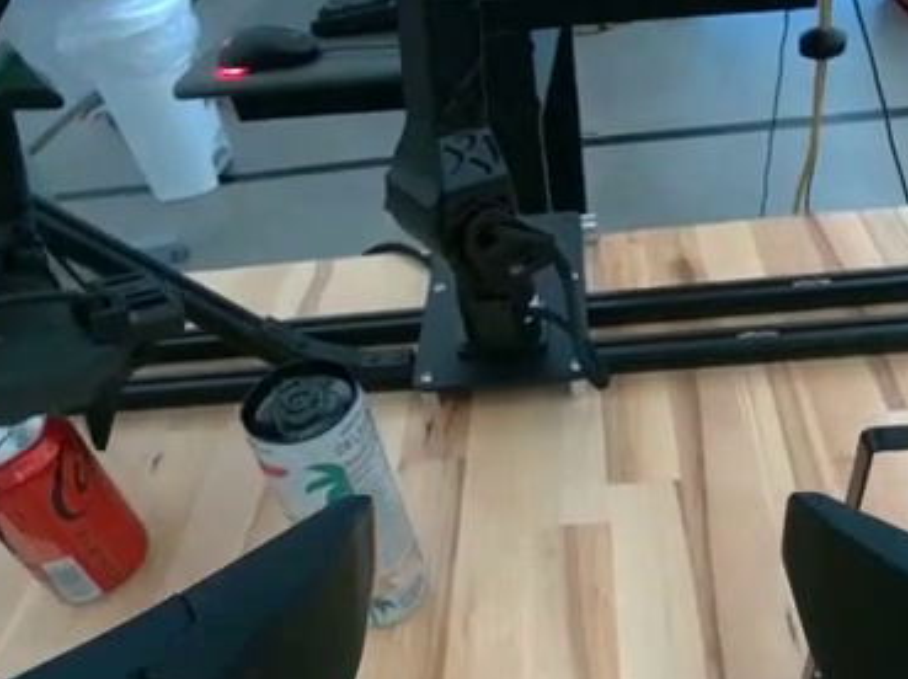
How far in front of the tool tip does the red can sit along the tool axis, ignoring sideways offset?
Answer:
around 28.4 cm
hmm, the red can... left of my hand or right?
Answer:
left
